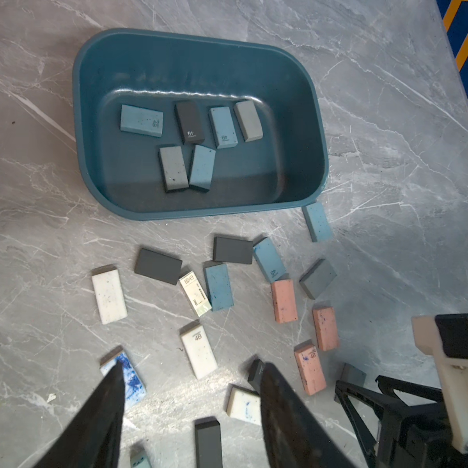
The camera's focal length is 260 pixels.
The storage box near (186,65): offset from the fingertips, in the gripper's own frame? 0.9 centimetres to the left, 10.8 centimetres up and 25.8 centimetres forward.
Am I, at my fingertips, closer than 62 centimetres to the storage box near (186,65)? Yes.
